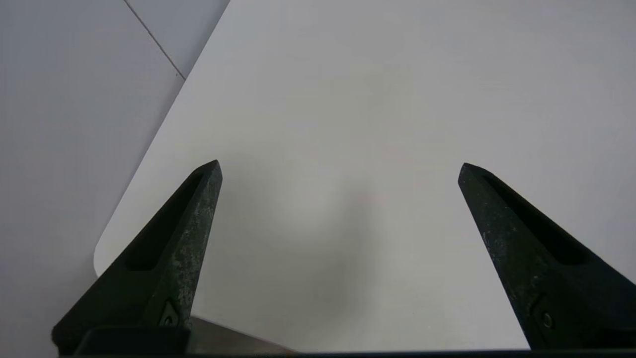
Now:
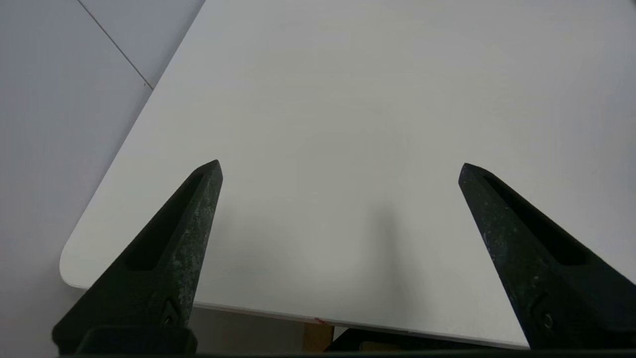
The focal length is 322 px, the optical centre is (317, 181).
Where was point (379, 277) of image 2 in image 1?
[389, 333]
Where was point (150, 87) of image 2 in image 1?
[182, 77]
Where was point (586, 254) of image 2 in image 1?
on the gripper
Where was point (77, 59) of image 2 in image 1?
[116, 58]
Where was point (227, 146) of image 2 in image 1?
[258, 166]
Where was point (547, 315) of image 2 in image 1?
on the gripper
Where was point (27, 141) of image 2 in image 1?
[70, 148]
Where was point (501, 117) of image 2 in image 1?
[529, 191]
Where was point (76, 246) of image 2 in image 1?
[110, 244]
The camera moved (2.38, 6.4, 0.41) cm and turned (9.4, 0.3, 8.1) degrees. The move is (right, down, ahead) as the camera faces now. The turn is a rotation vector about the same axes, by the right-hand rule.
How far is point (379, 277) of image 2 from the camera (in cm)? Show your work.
In image 1: (389, 333)
Lens distortion: small
With the camera's turn undone = (389, 333) rotated by (-9.4, -0.3, -8.1) degrees = (421, 390)
Shift in y = 390 − 277 = 113 px
Pixels from centre = 390 − 181 = 209 px
Depth = (focal length × move down − pixels from centre × move ahead) ÷ shift = (322 × 6.4 − 209 × 0.41) ÷ 113 = (2060.8 − 85.69) ÷ 113 = 1975.11 ÷ 113 = 17.5 cm
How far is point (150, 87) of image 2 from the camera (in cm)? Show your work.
In image 1: (182, 77)
Lens distortion: small
With the camera's turn undone = (182, 77) rotated by (-9.4, -0.3, -8.1) degrees = (175, 152)
Shift in y = 152 − 87 = 65 px
Pixels from centre = 152 − 181 = -29 px
Depth = (focal length × move down − pixels from centre × move ahead) ÷ shift = (322 × 6.4 − (-29) × 0.41) ÷ 65 = (2060.8 − (-11.89)) ÷ 65 = 2072.69 ÷ 65 = 31.9 cm
